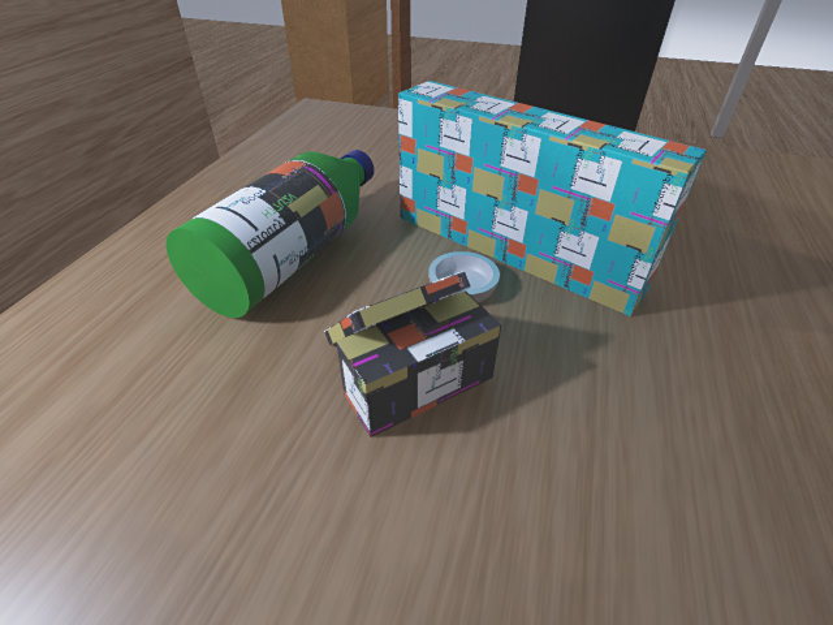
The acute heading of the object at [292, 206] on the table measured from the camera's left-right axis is 62°.
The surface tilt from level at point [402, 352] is 0°.
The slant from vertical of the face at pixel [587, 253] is 0°.
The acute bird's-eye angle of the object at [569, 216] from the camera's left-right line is 38°.
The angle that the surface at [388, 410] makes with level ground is 90°.
